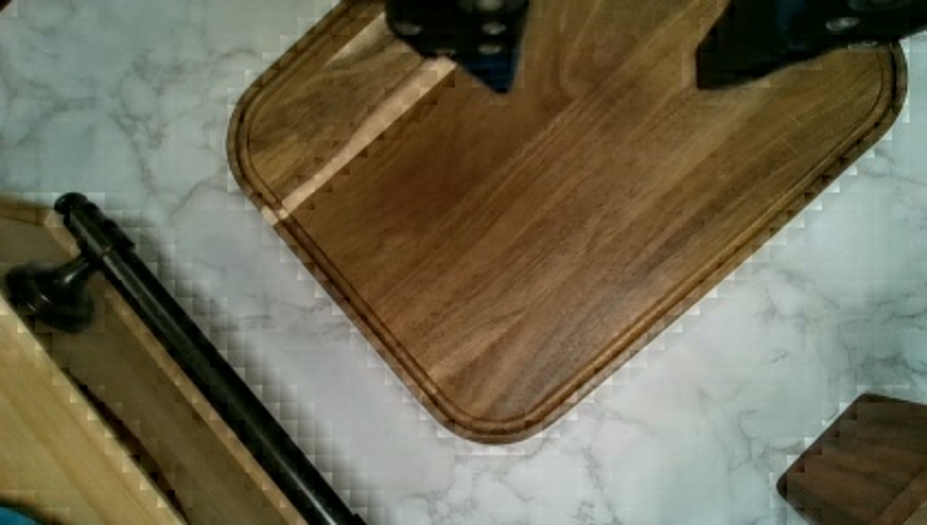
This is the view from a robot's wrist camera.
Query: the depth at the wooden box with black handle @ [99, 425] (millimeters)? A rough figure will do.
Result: 343
